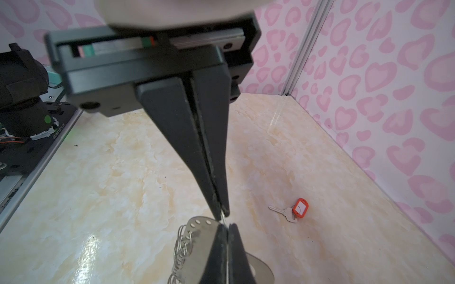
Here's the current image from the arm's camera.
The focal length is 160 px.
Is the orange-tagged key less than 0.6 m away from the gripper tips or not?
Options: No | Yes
Yes
